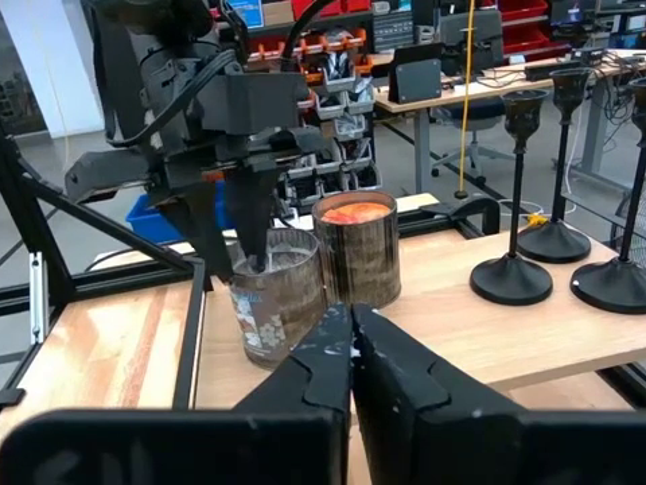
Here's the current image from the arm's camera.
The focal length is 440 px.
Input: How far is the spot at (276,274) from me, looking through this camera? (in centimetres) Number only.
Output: 30.6
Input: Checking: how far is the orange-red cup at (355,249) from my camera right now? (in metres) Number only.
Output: 0.372
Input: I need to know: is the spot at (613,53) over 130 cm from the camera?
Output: Yep.
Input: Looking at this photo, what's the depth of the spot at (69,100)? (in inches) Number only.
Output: 192.5
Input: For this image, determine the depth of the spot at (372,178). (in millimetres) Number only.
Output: 2550
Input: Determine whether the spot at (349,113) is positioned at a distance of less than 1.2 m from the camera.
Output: Nope.
